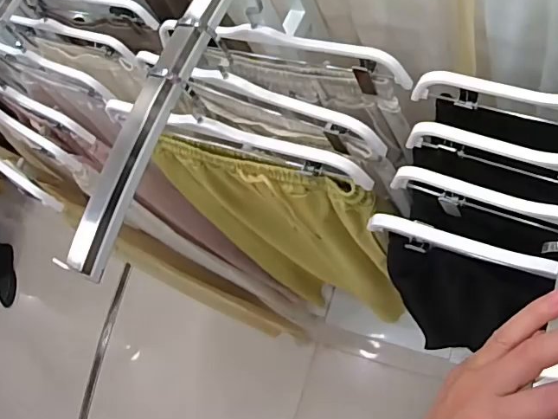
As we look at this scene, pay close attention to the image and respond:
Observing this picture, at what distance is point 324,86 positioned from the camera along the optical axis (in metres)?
0.64

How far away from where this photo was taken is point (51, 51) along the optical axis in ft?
2.89

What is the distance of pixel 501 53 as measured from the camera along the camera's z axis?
0.64 metres

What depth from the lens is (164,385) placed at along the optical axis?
65.47 inches

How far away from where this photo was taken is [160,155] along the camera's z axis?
719mm

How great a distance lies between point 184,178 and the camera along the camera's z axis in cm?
82.2

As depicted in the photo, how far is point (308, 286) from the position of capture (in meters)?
1.44
